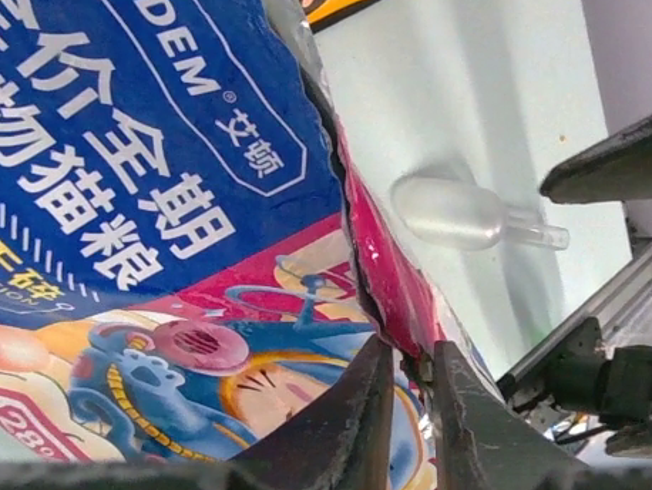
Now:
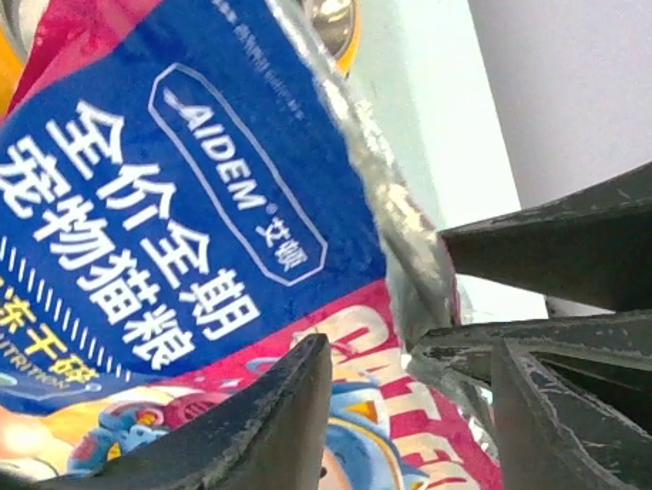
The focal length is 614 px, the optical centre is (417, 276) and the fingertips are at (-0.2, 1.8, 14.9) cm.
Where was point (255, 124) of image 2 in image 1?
out of view
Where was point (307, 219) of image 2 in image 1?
[276, 113]
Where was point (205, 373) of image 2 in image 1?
[182, 300]
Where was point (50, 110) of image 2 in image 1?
out of view
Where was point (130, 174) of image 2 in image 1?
[52, 45]
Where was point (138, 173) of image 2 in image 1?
[62, 43]
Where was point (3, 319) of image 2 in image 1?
out of view
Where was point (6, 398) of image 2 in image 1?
out of view
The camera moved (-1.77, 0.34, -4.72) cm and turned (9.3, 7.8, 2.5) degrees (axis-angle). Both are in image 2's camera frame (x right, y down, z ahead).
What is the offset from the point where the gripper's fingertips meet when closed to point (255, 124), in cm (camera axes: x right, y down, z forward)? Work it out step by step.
In image 1: out of view, so can't triangulate
Depth ≈ 16.4 cm
Right of the camera = (x - centre x) · depth / focal length = (255 - 417) · 16.4 / 614 = -4.3 cm
Down from the camera = (y - centre y) · depth / focal length = (124 - 276) · 16.4 / 614 = -4.1 cm
From the fingertips = (right, down, depth) - fingertips = (-4.3, -4.1, 16.4) - (-0.2, 1.8, 14.9) = (-4.1, -5.9, 1.5) cm
Is that point where the fingertips would close? no
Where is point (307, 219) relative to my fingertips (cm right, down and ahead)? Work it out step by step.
In image 1: (276, 113)
Lens distortion: small
With the camera's turn undone = (276, 113) rotated by (-9.3, -7.8, -2.5) degrees = (185, 220)
Disparity in x = 185 - 307 = -122 px
Pixels from centre = 185 - 417 = -232 px
Depth = (focal length · move right - pixels from centre · move ahead) / disparity = (614 · (-1.77) - (-232) · (-4.72)) / (-122) = (-1086.78 - 1095.04) / (-122) = -2181.82 / (-122) = 17.9 cm
Right of the camera = (x - centre x) · depth / focal length = (307 - 417) · 17.9 / 614 = -3.2 cm
Down from the camera = (y - centre y) · depth / focal length = (219 - 276) · 17.9 / 614 = -1.7 cm
From the fingertips = (right, down, depth) - fingertips = (-3.2, -1.7, 17.9) - (-0.2, 1.8, 14.9) = (-3.0, -3.5, 3.0) cm
Is that point where the fingertips would close? no
